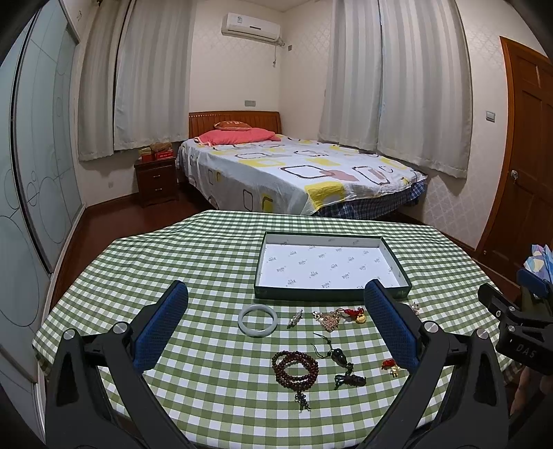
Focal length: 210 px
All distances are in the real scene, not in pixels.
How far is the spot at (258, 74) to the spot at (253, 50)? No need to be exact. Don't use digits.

Forty centimetres

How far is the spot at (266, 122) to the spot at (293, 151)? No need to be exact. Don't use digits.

One hundred forty-six centimetres

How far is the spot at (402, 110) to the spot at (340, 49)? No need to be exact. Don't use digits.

One hundred three centimetres

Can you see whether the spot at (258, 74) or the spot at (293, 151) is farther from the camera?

The spot at (258, 74)

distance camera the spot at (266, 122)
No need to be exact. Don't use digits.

Two hundred eighty-four centimetres

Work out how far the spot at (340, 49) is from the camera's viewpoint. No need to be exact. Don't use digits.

One hundred sixty-nine centimetres

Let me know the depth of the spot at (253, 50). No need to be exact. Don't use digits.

Two hundred twenty-eight centimetres

